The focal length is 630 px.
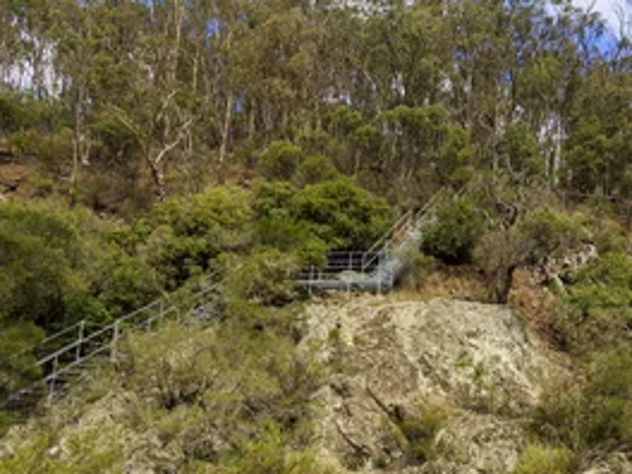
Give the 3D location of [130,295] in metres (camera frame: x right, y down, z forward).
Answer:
(-4.59, 1.62, 17.80)

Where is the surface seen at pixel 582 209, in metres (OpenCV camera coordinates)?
(10.63, -1.18, 23.91)

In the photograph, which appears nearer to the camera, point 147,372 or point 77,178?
point 147,372

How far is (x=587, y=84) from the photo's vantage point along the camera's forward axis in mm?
29595

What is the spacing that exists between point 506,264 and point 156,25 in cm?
2668

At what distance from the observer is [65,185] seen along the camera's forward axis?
30.1 metres

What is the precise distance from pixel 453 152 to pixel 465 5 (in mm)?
10381

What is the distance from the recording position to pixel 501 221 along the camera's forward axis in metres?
19.1

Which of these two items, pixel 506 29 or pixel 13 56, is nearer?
pixel 506 29

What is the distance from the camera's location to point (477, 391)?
40.2ft

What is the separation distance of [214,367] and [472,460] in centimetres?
485

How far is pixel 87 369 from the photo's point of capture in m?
14.2

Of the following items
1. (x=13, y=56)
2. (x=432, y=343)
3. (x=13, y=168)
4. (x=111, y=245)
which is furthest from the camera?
(x=13, y=56)

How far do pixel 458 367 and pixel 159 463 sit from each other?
6.10 meters

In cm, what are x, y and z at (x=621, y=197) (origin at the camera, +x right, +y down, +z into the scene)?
(1355, -187, 2637)

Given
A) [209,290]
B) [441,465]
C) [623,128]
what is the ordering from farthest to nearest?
[623,128]
[209,290]
[441,465]

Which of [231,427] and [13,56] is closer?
[231,427]

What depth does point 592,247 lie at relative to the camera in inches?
800

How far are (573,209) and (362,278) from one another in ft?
36.8

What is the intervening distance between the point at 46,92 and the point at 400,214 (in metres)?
24.9

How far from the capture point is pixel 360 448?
1035 cm

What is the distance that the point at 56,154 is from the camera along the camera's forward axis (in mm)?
31284

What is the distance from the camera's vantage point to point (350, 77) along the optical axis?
1364 inches
